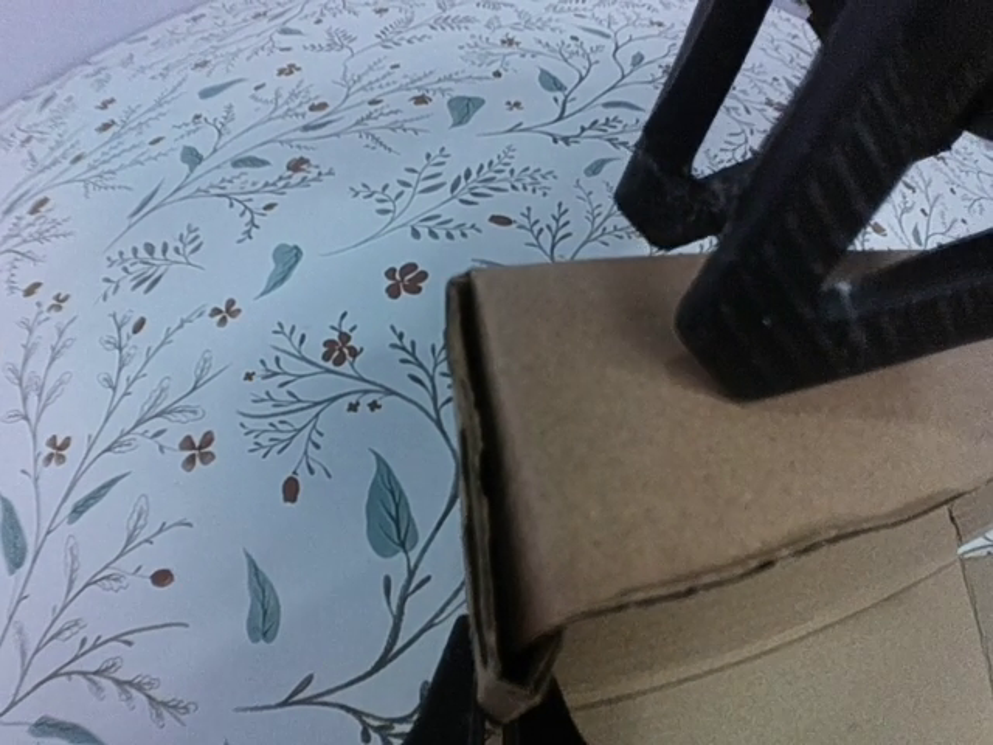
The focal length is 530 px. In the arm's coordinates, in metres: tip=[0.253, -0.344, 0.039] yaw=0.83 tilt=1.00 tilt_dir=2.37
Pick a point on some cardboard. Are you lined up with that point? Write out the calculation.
Cardboard: pixel (719, 550)
Where the gripper would land if it went straight down: (493, 638)
Gap right in the picture ≈ 0.019 m
Gap up in the picture ≈ 0.004 m
Picture right, in the arm's axes = (cos(yaw), sin(yaw)) = (cos(0.83), sin(0.83)) = (0.675, 0.738)
Picture up, in the arm's axes = (-sin(yaw), cos(yaw)) = (-0.738, 0.675)
Move = gap right × picture right + gap up × picture up = 0.019 × (0.675, 0.738) + 0.004 × (-0.738, 0.675) = (0.010, 0.017) m
Target = tip + move = (0.253, -0.344) + (0.010, 0.017) = (0.263, -0.327) m
Length of the move = √(0.010² + 0.017²) = 0.01972 m
Lined up (within 0.02 m)? 0.01972 < 0.02, so yes
